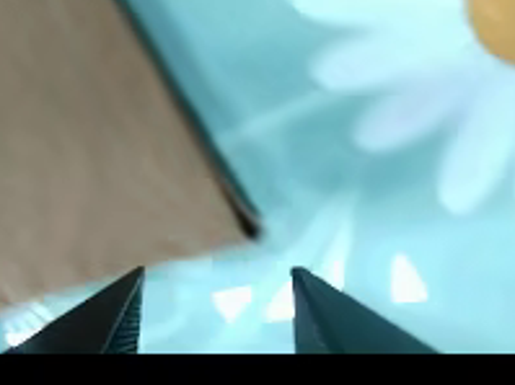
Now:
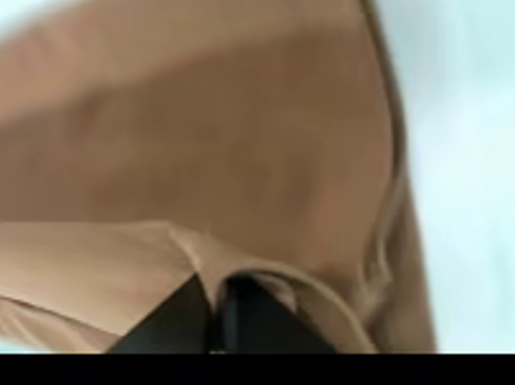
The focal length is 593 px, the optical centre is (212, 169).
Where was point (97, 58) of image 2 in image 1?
out of view
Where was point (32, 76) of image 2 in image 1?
out of view
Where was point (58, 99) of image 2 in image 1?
out of view
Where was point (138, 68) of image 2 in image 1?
out of view
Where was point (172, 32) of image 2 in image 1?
out of view
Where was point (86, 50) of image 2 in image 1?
out of view
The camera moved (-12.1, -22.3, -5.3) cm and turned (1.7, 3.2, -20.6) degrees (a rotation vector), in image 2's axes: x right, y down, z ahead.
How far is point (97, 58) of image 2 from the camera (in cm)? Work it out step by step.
Match in image 1: out of view, so can't triangulate
Depth by eye ≈ 25.7 cm
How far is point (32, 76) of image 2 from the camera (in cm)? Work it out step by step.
Match in image 1: out of view, so can't triangulate
Depth by eye ≈ 28.0 cm
